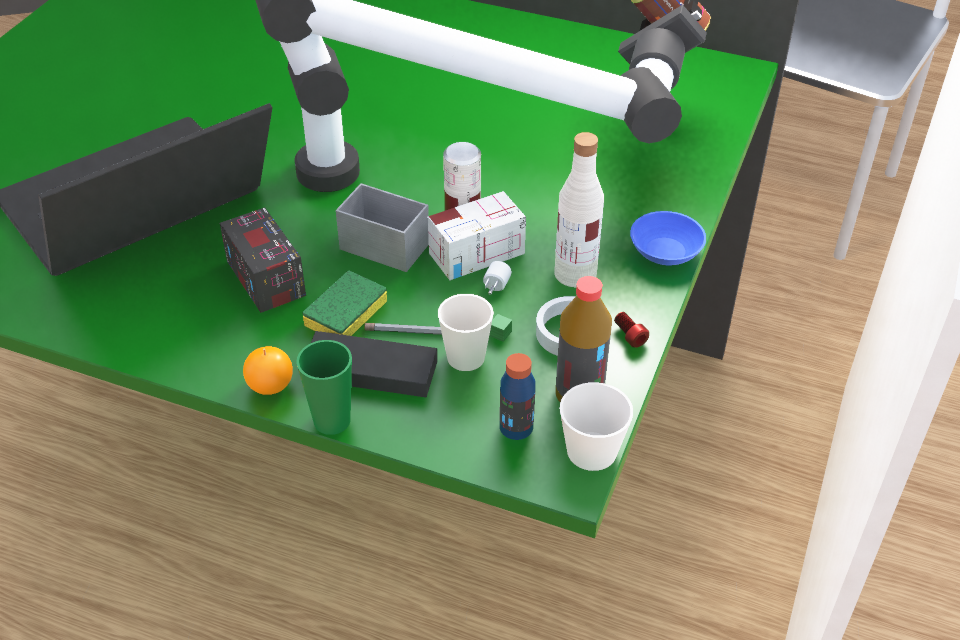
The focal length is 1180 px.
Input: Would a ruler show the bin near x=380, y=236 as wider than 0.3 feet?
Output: yep
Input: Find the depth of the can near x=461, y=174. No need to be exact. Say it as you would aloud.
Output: five feet
